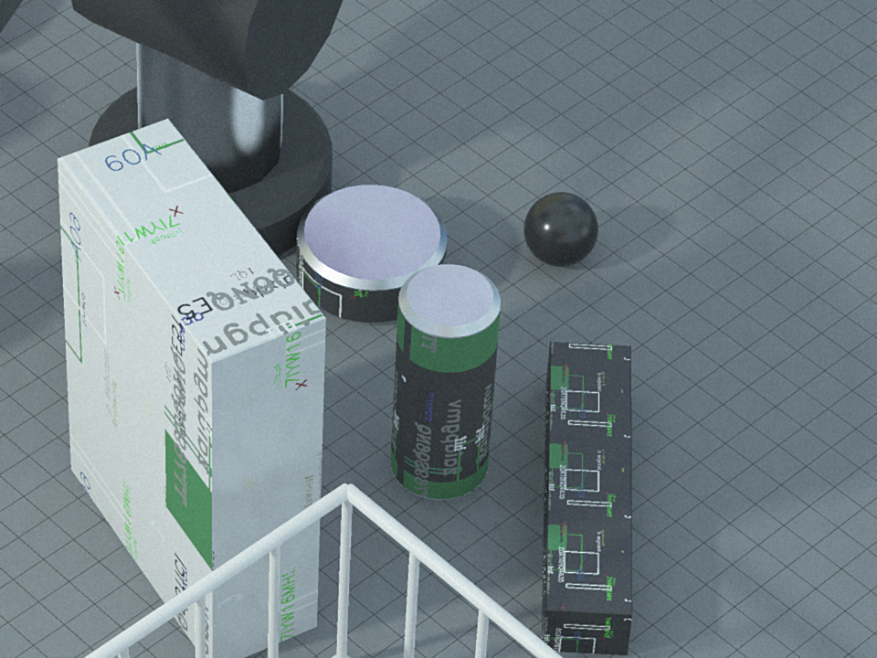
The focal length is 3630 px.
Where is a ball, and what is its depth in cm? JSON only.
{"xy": [561, 229], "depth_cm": 205.7}
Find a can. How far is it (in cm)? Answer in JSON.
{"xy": [444, 381], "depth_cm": 188.7}
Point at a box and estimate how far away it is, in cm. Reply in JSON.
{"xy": [190, 382], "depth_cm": 174.0}
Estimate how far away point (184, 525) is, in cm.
182.6
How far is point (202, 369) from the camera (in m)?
1.719
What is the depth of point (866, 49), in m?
2.231
